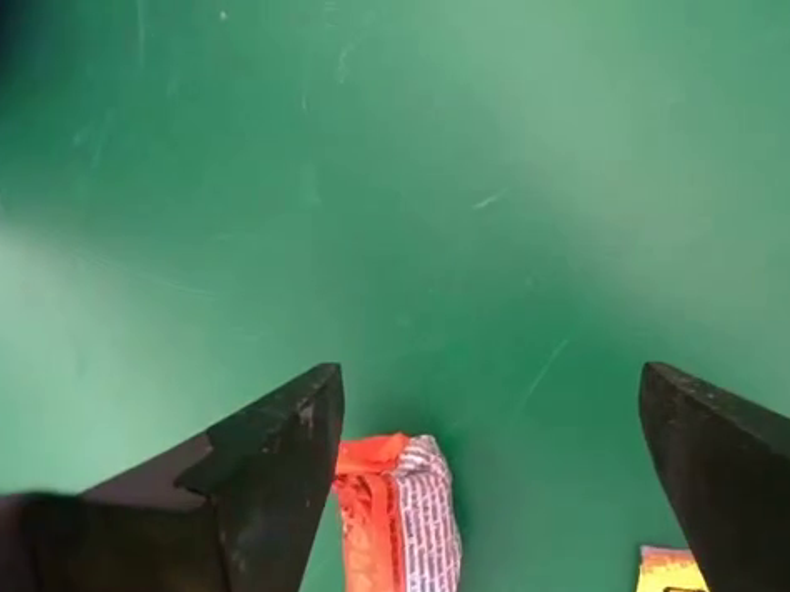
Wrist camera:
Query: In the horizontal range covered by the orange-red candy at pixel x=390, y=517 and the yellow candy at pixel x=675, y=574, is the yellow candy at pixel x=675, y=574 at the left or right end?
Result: Right.
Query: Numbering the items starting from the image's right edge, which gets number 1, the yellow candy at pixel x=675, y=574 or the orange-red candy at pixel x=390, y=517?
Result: The yellow candy.
